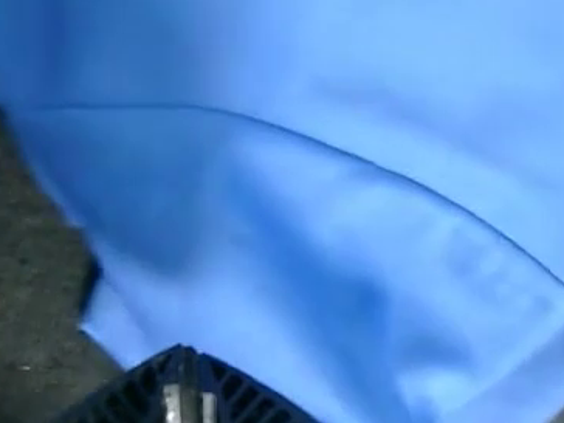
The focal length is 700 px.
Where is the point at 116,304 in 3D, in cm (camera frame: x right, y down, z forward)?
(-4.2, 2.4, 17.6)

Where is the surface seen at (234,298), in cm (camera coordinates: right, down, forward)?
(-1.1, 2.1, 16.9)

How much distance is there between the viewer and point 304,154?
17.2 centimetres

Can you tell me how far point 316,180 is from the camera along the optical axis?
0.569ft

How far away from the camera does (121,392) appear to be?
111 millimetres

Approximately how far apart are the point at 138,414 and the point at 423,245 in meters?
0.094

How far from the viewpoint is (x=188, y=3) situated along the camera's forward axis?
0.530 feet

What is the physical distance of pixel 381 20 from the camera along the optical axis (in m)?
0.168

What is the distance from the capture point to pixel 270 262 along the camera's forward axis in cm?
17.1

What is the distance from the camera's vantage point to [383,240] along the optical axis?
0.178m

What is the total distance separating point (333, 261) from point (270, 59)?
0.051 metres

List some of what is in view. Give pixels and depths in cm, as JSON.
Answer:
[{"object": "blue fabric", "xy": [352, 129], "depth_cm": 17.3}]

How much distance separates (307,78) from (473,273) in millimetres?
64

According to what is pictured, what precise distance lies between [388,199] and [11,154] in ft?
0.302

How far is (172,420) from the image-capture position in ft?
0.376
